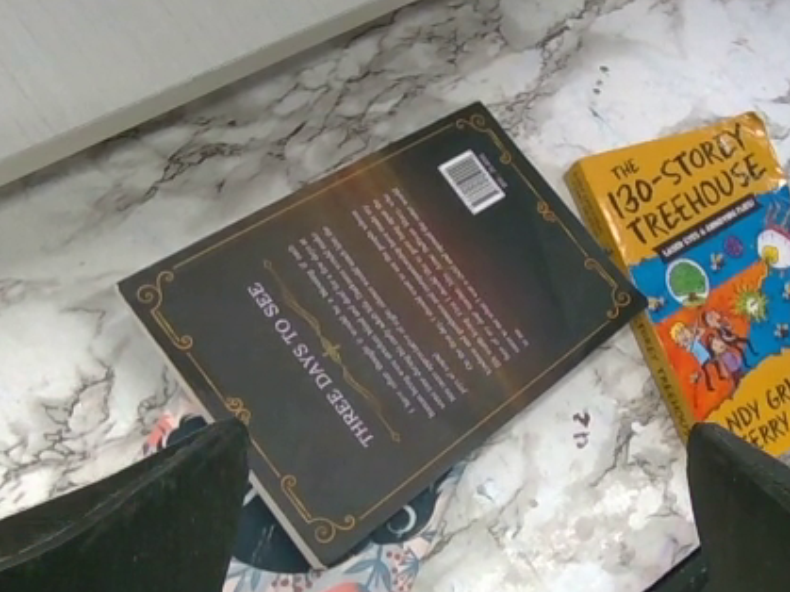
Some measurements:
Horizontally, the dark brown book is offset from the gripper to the left.
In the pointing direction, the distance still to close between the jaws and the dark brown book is 5.8 in.
